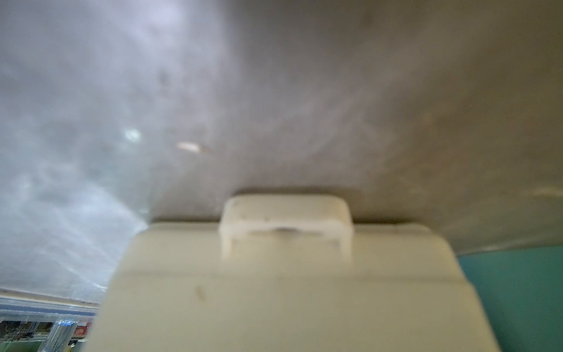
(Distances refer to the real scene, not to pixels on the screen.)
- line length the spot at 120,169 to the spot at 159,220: 0.029 meters
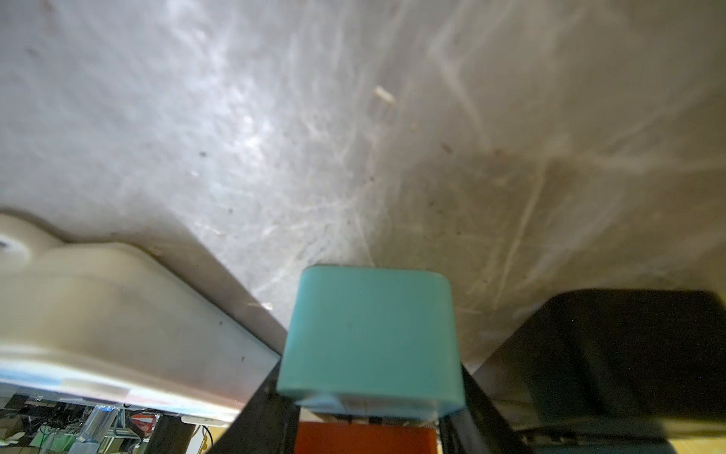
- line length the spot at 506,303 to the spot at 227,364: 0.107 meters
